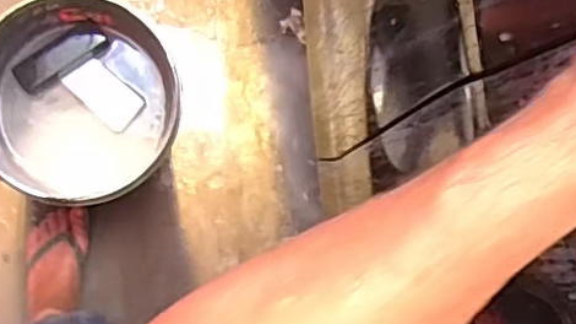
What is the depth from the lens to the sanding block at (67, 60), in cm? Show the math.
Edge pixels: (18, 84), (102, 32)
Actual span parallel to the image plane ≈ 15.6 cm
Apparent span = √((102 − 18)² + (84 − 32)²) = 99 px
Focal length ≈ 690 px
Distance = focal length × actual span ÷ apparent span = 690 × 15.6 ÷ 99 = 108.7 cm
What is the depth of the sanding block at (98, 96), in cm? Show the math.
Edge pixels: (76, 68), (133, 121)
Actual span parallel to the image plane ≈ 12.4 cm
Apparent span = √((133 − 76)² + (121 − 68)²) = 78 px
Distance = focal length × actual span ÷ apparent span = 690 × 12.4 ÷ 78 = 109.7 cm
